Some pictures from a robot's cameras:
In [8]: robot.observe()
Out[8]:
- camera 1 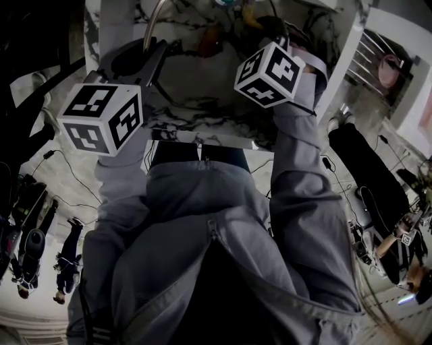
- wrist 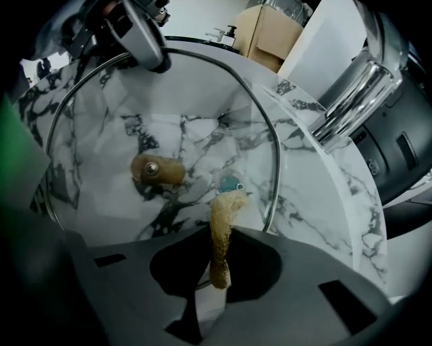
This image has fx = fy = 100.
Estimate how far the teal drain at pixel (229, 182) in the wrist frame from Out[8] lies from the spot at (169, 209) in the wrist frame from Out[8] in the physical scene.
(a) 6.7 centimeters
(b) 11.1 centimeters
b
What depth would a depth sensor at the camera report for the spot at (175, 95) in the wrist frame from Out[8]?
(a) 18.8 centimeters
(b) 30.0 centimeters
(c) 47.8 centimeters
a
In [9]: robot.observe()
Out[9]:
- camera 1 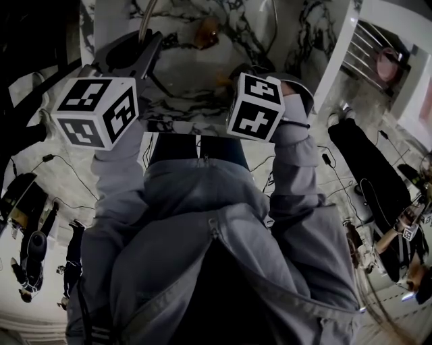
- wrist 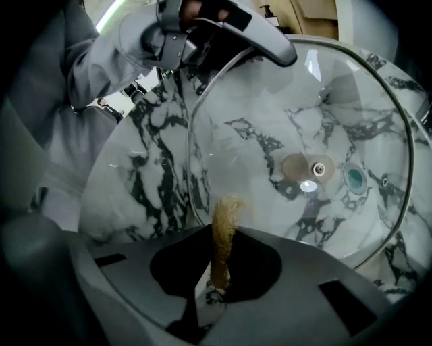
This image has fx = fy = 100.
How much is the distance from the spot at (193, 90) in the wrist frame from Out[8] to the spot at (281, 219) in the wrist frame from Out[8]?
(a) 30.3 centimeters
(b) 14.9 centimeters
a
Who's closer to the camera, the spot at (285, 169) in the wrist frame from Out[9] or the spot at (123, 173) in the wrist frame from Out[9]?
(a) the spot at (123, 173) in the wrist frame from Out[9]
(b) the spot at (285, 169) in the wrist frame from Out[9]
a
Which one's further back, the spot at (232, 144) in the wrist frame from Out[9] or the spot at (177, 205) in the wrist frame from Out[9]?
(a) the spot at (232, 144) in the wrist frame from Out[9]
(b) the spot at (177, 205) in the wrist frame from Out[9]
a
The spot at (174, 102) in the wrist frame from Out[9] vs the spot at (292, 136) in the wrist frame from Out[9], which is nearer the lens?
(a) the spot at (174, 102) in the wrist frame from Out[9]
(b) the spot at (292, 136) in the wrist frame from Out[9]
a
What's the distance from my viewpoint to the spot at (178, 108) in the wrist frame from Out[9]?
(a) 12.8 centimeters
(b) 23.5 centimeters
a
